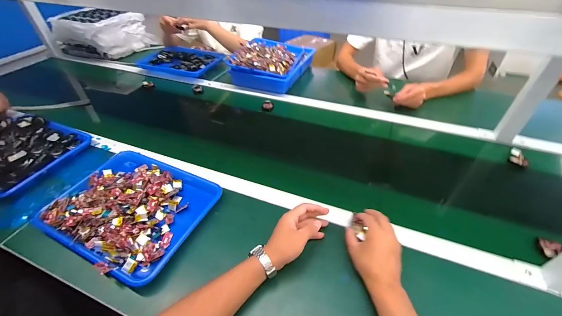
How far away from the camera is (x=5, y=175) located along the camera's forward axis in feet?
2.003

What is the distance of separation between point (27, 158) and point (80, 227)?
11.98 inches

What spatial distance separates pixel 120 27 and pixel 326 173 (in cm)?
119.9

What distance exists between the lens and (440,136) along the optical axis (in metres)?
1.139

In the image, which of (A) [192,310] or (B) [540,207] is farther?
(B) [540,207]

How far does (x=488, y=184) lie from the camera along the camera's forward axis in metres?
0.855

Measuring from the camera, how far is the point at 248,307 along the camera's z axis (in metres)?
0.418

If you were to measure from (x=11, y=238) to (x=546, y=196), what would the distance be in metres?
1.423

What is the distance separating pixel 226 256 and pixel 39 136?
2.104 feet

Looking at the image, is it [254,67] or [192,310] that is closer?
[192,310]

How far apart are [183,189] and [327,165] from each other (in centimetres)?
91.9

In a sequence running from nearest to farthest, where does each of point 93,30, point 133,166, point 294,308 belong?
point 294,308 < point 133,166 < point 93,30

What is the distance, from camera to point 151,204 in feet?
1.813

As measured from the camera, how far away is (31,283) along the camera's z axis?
569 millimetres

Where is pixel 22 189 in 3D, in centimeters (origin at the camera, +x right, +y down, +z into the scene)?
(-60.2, 7.3, 59.6)

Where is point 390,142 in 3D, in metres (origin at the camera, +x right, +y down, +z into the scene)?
(0.523, -0.073, 1.227)

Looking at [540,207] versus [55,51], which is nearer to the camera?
[540,207]

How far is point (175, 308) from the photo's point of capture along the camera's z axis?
0.375 meters

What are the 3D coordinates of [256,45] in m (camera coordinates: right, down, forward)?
(-0.102, -0.464, 1.054)

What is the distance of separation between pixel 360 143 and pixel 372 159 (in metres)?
0.100

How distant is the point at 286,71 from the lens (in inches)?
36.29

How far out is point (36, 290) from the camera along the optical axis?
1.879 ft

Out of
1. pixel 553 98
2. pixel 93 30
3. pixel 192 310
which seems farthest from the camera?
pixel 553 98
